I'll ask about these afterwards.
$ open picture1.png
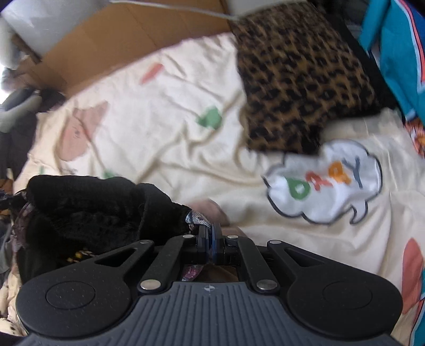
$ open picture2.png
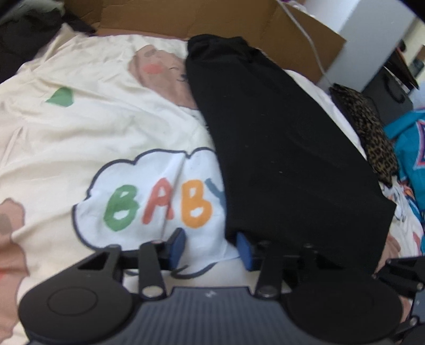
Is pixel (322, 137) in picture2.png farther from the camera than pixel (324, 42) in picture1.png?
yes
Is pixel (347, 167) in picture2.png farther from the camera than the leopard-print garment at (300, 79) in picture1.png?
yes
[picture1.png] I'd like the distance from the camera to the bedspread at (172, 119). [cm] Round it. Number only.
32
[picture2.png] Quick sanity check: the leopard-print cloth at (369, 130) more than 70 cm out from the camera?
no
